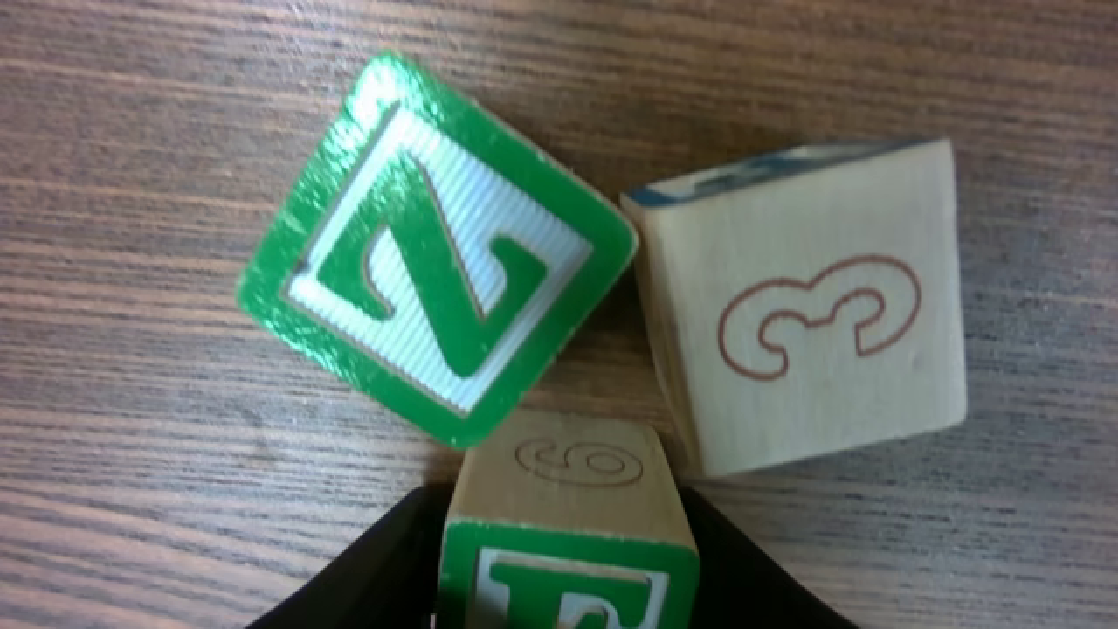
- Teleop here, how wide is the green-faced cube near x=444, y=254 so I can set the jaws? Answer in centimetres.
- about 2.9 cm
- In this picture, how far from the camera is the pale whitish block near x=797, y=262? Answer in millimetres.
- about 55 mm
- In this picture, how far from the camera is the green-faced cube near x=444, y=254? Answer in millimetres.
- about 54 mm
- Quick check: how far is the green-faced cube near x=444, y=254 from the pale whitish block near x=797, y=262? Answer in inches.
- about 1.3 in
